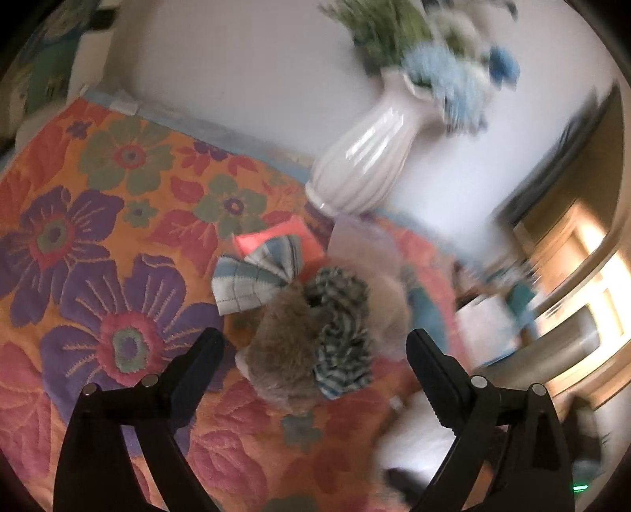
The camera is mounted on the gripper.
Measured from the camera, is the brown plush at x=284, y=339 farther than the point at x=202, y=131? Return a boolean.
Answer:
false
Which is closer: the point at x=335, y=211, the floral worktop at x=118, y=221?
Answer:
floral worktop at x=118, y=221
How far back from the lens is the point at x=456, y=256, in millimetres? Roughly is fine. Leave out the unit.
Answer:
513
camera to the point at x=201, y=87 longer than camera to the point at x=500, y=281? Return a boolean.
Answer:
false
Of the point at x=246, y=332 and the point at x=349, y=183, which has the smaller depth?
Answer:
point at x=246, y=332
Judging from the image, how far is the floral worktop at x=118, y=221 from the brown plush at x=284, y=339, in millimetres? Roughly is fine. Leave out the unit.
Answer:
138
